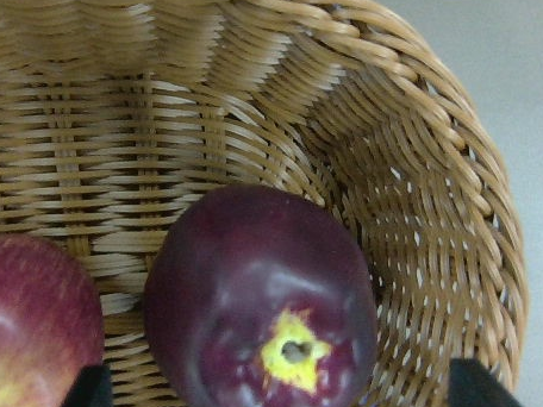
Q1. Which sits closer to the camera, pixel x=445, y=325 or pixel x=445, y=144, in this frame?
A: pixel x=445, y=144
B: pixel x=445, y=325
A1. A: pixel x=445, y=144

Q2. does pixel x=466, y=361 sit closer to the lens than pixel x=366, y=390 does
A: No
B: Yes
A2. B: Yes

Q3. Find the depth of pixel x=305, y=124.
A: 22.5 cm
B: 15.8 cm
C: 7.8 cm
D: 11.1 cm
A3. A: 22.5 cm

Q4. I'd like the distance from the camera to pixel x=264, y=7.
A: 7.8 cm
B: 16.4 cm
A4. B: 16.4 cm

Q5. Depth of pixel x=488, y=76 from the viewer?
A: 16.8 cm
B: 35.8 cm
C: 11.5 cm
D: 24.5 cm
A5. D: 24.5 cm

